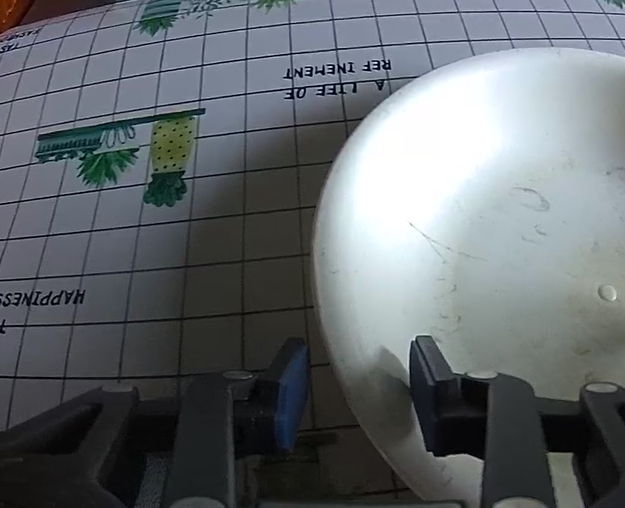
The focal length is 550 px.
Tell me how far into the scene the spot at [558, 352] sits, measured from the camera. (Unit: centimeters)
=> 18.2
Now find how far the spot at [558, 352] is from the spot at [549, 84]. (Unit: centimeters)
=> 11.5
From the camera's point of view, is the spot at [549, 186] or the spot at [154, 63] farther away?
=> spot at [154, 63]
How far back from the lens is the spot at [292, 304] in centimeters?
=> 21.5
